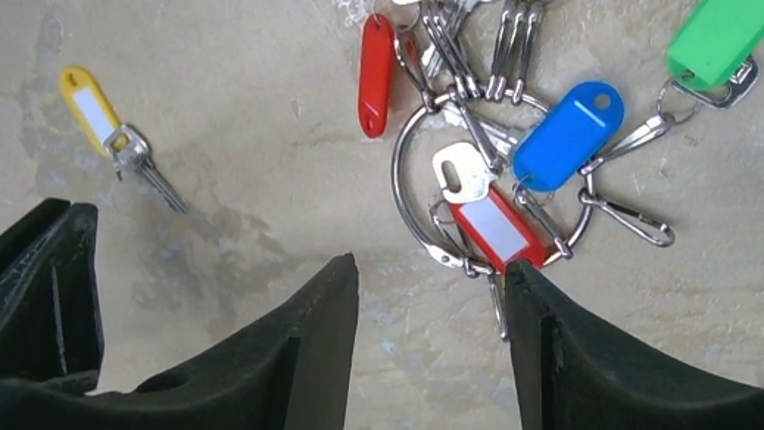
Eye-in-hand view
1. In terms of the image's left and right, which way does the red-tagged key seen at x=379, y=58 go to reach the blue tag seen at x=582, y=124?
right
2. As seen in the picture, which way should the gripper move horizontally to make room between itself and the silver key seen at x=130, y=150?
right
3. Assuming the silver key seen at x=130, y=150 stays put, should the red-tagged key seen at x=379, y=58 be carried down or up in the picture to reach it?
down
4. Which vertical direction in the frame gets the red-tagged key seen at x=379, y=58 over to the blue tag?
down
